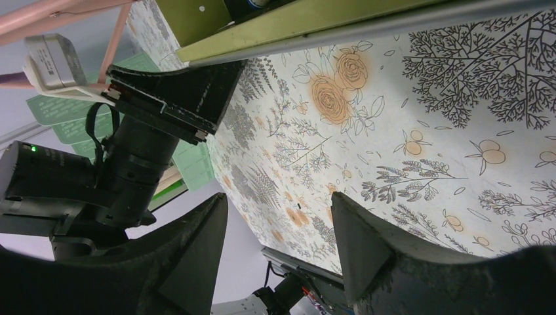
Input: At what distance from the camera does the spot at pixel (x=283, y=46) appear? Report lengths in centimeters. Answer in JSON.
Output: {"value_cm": 12.3}
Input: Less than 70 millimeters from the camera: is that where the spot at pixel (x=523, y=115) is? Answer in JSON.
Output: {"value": false}
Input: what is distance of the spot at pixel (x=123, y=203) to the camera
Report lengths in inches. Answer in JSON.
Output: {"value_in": 10.3}
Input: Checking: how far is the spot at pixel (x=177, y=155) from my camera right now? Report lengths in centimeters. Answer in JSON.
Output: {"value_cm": 67.3}
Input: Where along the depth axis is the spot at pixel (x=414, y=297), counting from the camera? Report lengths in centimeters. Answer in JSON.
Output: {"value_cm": 5.7}
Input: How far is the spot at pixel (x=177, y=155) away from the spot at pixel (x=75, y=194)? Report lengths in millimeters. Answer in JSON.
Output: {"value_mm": 447}
